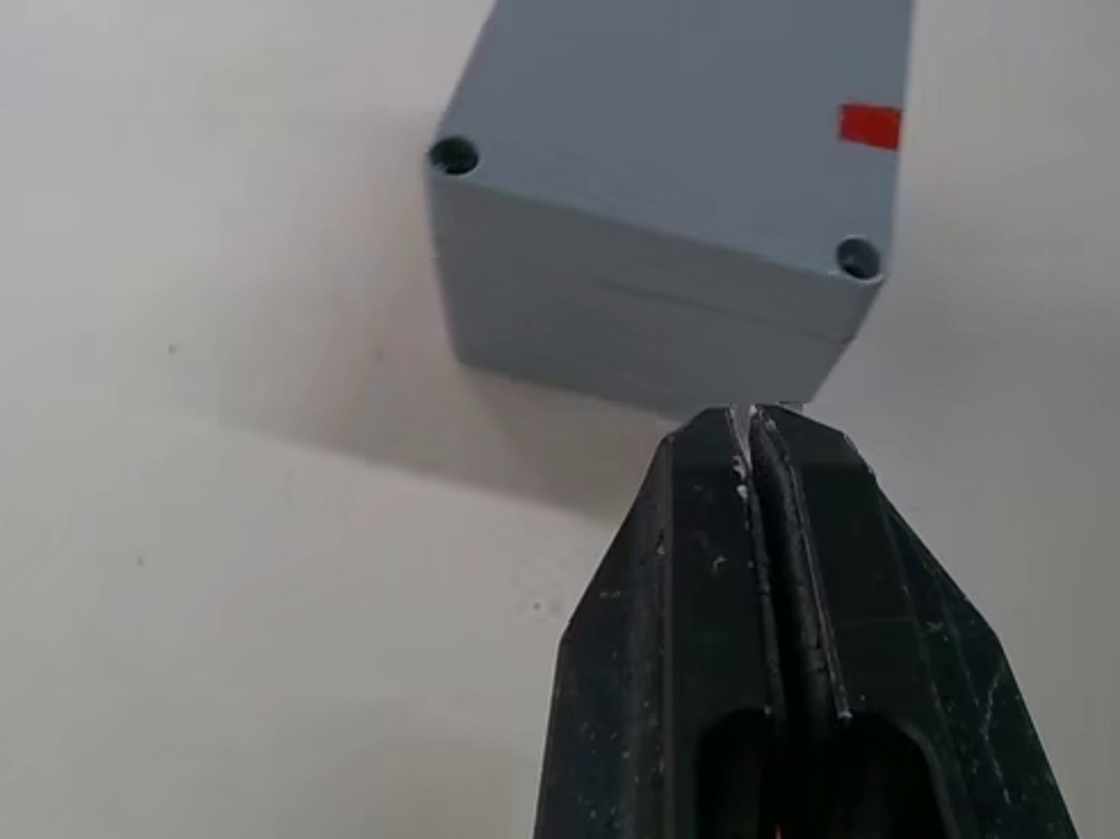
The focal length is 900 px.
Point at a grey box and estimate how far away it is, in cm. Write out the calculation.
Position in the image: (664, 156)
Endpoints: (450, 105), (891, 215)
Apparent size = √((891 - 450)² + (215 - 105)²) = 455 px
Real size ≈ 7.0 cm
Depth = focal length × real size / apparent size = 900 × 7.0 / 455 = 13.8 cm
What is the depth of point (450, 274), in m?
0.15
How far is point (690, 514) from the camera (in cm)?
7.2
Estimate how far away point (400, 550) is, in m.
0.16
